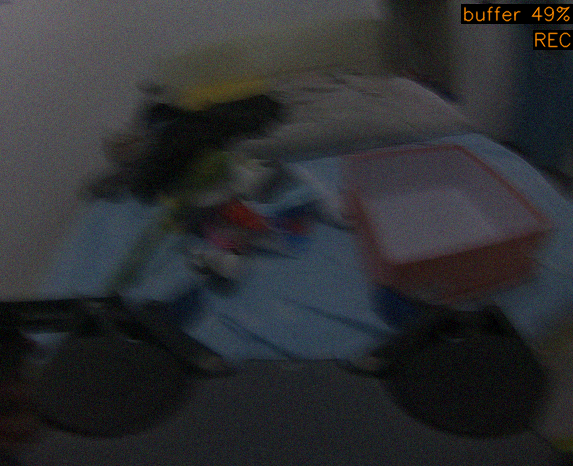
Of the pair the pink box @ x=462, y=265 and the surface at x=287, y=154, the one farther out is the surface at x=287, y=154.
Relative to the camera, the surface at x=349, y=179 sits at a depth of 0.524 m.
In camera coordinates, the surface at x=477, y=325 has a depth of 0.062 m.
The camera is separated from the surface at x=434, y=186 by 0.603 m.
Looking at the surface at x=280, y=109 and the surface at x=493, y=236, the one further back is the surface at x=280, y=109.
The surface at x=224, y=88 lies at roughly 1.758 m from the camera.
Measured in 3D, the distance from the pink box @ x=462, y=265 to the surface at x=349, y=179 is 0.288 m.
